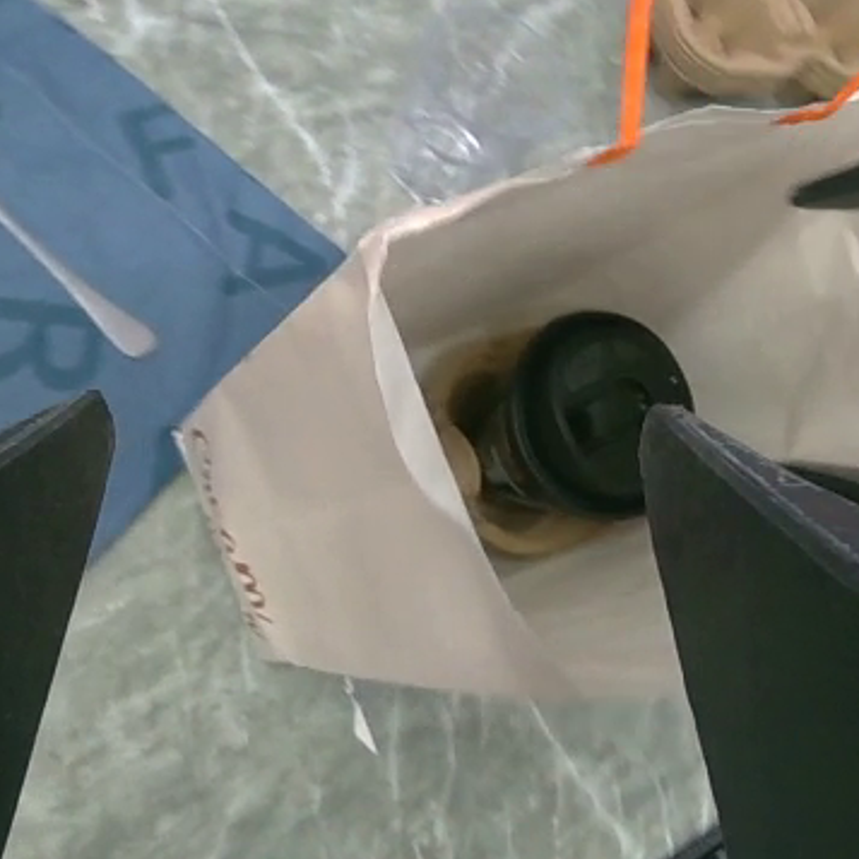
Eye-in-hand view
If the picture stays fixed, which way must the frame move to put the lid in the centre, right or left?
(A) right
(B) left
A
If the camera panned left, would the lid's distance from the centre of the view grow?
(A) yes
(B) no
A
